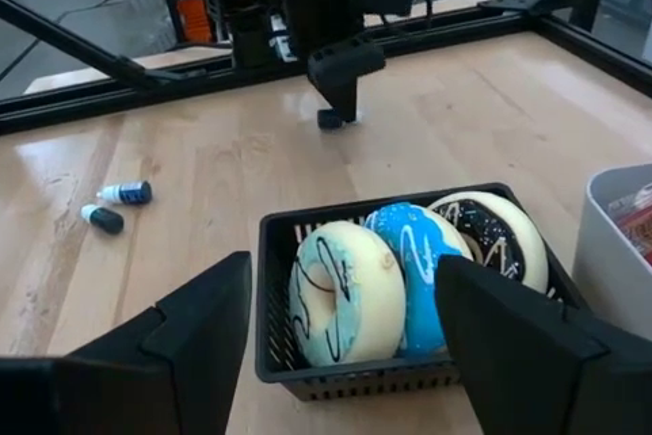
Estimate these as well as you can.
To push the bottle @ column 132, row 193 aside, should the gripper travel along the right or left part of the frame?
left
In the camera's view, shifting the gripper which way, right or left, would widen the sideways gap to the bottle @ column 132, row 193?
right
